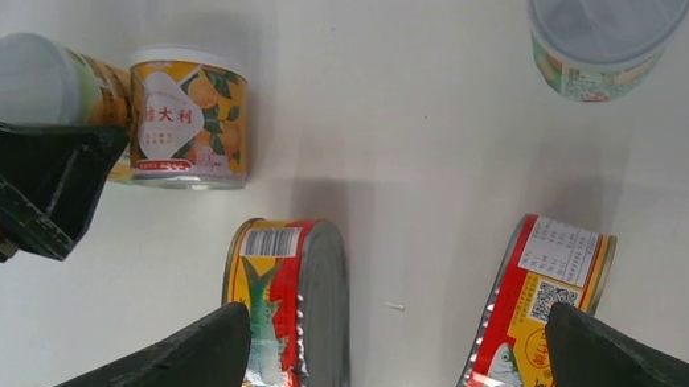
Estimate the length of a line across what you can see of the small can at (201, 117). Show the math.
Physical size ≈ 5.9 cm
Opposite edges: (136, 117), (246, 117)
Size in the image = 246 − 136 = 110 px
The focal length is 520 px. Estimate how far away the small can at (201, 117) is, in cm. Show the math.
Depth = focal length × physical size / size in the image = 520 × 5.9 / 110 = 27.9 cm
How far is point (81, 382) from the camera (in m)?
0.090
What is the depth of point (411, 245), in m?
0.310
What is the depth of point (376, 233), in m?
0.315
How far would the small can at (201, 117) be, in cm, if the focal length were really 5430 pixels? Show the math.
Depth = focal length × physical size / size in the image = 5430 × 5.9 / 110 = 291.2 cm
